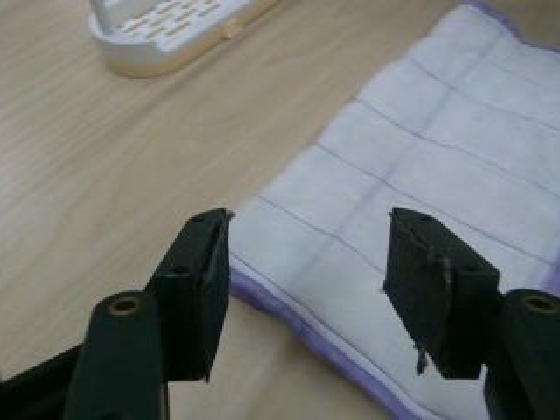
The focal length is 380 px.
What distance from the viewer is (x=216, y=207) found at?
0.195 m

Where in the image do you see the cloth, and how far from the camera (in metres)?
(450, 175), 0.207 metres

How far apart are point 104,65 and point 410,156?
0.214 metres

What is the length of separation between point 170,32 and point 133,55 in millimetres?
39

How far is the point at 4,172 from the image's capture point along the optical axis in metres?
0.207

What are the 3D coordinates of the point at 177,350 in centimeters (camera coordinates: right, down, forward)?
(-1.9, 2.7, 7.2)

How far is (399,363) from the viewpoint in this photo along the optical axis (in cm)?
15.1

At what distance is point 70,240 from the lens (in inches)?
7.21

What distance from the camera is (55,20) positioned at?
29.7 centimetres

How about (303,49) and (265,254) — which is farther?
(303,49)

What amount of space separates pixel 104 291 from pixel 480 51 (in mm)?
287

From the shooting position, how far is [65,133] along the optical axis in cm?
22.4

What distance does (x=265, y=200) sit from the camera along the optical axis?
19.7cm

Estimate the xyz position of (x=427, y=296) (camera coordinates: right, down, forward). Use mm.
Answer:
(32, 19, 81)

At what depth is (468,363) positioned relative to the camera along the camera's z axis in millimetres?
74

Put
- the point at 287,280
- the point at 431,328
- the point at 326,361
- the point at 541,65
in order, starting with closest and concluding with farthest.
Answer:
the point at 431,328 → the point at 326,361 → the point at 287,280 → the point at 541,65

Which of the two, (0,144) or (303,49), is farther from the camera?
(303,49)

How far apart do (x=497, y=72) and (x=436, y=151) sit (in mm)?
95
